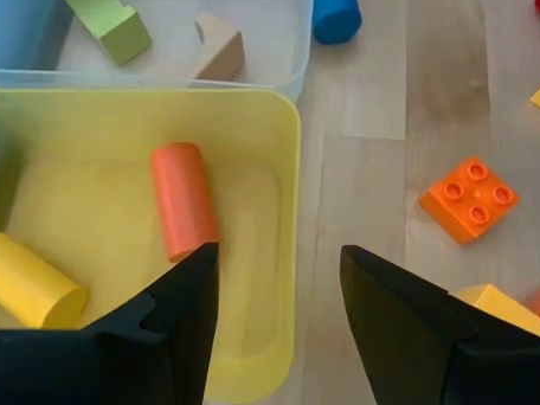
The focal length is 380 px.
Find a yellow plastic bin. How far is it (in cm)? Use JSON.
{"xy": [27, 167], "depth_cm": 24.6}
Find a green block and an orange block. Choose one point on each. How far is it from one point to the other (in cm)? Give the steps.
Green block: pixel (111, 20), depth ≈ 24.4 cm
Orange block: pixel (467, 201), depth ≈ 19.1 cm
Gap across the image ≈ 22.7 cm
Depth gap = 24.4 - 19.1 = 5.3 cm
Distance = √(gap across the image² + depth gap²) = √(22.7² + 5.3²) = 23.3 cm
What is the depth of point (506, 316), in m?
0.16
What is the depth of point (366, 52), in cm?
24.7
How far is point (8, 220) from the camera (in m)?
0.24
